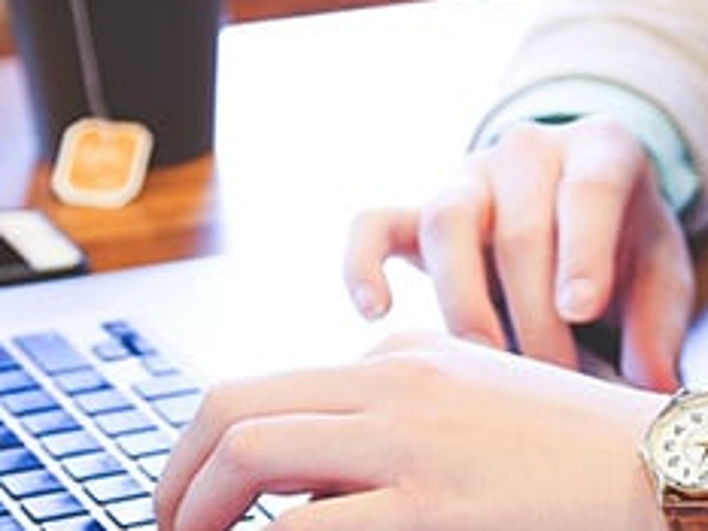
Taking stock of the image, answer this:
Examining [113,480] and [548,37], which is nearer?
[113,480]

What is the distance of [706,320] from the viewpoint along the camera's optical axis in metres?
1.08

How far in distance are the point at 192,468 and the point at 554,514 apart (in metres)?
0.12

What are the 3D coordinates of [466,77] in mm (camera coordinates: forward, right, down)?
(1387, 59, -99)

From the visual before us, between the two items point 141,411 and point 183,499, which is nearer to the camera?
point 183,499

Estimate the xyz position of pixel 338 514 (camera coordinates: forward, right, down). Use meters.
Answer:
(0.81, 0.00, 0.08)

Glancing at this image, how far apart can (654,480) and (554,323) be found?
24 cm

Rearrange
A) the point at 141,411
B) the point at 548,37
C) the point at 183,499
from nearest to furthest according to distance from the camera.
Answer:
the point at 183,499, the point at 141,411, the point at 548,37

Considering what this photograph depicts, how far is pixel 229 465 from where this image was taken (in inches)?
32.5

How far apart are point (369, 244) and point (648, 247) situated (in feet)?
0.38

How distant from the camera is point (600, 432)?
82 cm

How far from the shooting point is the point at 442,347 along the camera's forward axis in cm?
88

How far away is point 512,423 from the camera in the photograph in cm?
83

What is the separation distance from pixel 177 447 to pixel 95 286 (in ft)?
0.96

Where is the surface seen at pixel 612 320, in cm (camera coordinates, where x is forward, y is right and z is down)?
(107, 10, 2)

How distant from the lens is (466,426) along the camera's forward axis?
2.71 feet

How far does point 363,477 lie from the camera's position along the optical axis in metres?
0.82

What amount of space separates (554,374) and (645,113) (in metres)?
0.33

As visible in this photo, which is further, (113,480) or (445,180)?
(445,180)

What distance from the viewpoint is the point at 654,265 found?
3.56 feet

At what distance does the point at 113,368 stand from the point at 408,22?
1.61 ft

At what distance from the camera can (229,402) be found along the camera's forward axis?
850 mm

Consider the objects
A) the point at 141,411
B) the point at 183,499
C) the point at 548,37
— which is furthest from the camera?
the point at 548,37
